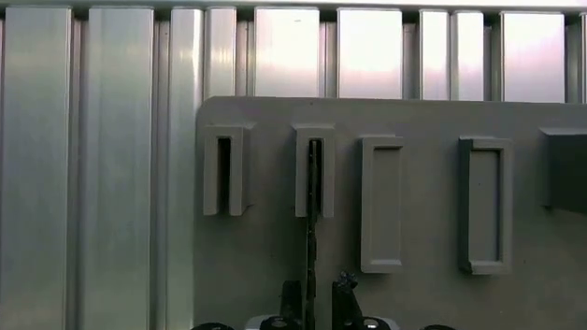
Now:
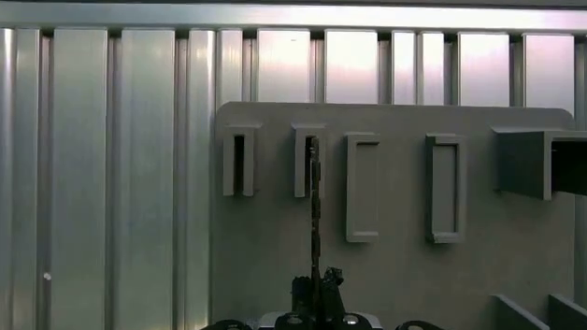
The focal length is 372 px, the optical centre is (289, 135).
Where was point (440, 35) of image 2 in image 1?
[479, 15]
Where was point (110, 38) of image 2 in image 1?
[75, 19]
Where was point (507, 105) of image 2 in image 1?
[561, 101]
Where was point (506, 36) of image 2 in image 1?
[560, 17]
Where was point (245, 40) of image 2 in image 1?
[240, 22]
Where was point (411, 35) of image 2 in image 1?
[444, 14]
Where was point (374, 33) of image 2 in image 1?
[398, 12]
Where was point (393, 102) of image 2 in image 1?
[422, 97]
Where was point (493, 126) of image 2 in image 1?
[543, 127]
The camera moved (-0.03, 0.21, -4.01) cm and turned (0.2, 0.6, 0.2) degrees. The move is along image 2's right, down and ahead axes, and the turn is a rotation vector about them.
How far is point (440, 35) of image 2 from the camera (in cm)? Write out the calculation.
Match in image 1: (479, 15)
Lens distortion: small
Without the rotation = (479, 15) rotated by (-0.2, -0.6, -0.2) degrees = (473, 16)
Disparity in x = 473 - 440 = 33 px
Pixels from centre = 473 - 289 = 184 px
Depth = (focal length * move right - pixels from centre * move ahead) / disparity = (372 * (-0.03) - 184 * (-4.01)) / 33 = (-11.16 - (-737.84)) / 33 = 726.68 / 33 = 22.0 cm
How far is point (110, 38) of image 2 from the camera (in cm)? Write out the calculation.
Match in image 1: (75, 19)
Lens distortion: small
Without the rotation = (75, 19) rotated by (-0.2, -0.6, -0.2) degrees = (70, 20)
Disparity in x = 70 - 110 = -40 px
Pixels from centre = 70 - 289 = -219 px
Depth = (focal length * move right - pixels from centre * move ahead) / disparity = (372 * (-0.03) - (-219) * (-4.01)) / (-40) = (-11.16 - 878.19) / (-40) = -889.35 / (-40) = 22.2 cm
